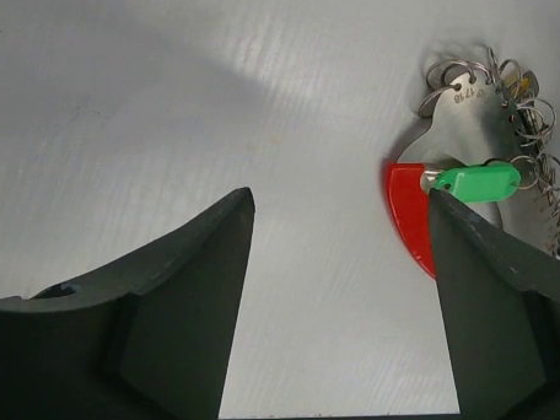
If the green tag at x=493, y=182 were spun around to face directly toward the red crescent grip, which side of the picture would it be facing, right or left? Left
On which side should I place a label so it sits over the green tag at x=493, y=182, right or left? Right
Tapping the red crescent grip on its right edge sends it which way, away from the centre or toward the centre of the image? Toward the centre
